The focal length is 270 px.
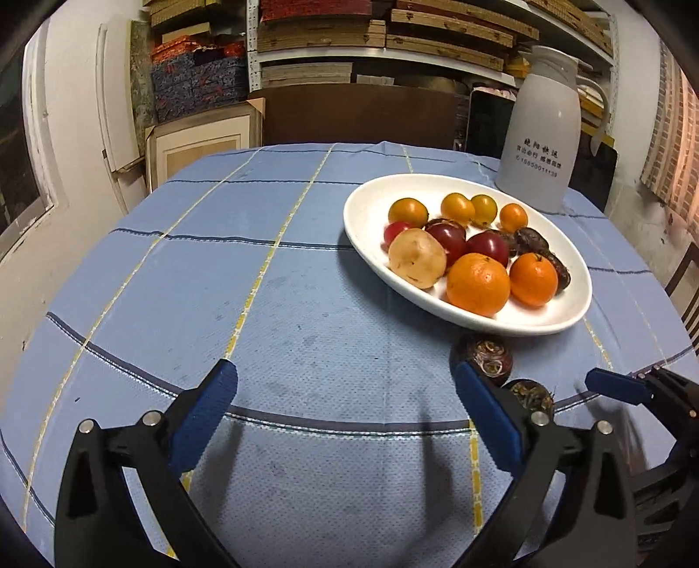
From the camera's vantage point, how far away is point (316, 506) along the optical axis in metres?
0.100

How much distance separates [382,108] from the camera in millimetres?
928

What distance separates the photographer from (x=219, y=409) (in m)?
0.089

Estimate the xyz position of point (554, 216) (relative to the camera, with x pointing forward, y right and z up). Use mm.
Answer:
(356, 369, 127)

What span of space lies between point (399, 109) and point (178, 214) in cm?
99.8

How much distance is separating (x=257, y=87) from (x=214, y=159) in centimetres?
72.4

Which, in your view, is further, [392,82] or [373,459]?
[392,82]

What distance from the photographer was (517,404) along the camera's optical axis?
72 mm

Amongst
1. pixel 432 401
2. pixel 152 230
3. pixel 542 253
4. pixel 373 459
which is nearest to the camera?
pixel 373 459

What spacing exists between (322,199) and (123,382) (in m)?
0.299

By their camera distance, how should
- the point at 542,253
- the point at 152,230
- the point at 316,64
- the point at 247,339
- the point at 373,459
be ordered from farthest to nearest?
the point at 316,64, the point at 152,230, the point at 542,253, the point at 247,339, the point at 373,459

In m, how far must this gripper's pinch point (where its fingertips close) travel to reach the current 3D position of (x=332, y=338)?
0.049

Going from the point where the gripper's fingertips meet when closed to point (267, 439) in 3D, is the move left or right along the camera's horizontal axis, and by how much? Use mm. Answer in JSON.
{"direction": "left", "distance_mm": 43}

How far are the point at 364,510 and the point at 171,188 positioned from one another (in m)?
0.511

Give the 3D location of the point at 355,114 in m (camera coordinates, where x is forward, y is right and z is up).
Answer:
(0.950, 0.041, 0.718)

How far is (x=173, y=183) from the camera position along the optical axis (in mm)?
398

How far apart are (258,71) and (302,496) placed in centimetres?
133.0

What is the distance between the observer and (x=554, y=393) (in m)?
0.139

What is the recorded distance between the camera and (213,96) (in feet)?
3.068

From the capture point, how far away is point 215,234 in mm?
273

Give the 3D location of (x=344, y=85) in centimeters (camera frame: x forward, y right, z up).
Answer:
(87.5, -0.6, 82.7)

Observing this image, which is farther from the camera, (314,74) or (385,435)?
(314,74)

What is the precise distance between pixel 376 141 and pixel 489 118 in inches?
20.62

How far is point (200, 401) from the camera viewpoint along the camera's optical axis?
0.252 ft

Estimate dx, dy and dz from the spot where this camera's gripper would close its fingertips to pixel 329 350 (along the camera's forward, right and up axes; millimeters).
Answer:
(42, -10, -6)

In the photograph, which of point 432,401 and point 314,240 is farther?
point 314,240

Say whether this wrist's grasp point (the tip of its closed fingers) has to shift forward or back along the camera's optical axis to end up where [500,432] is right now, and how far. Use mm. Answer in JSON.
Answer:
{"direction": "back", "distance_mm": 62}
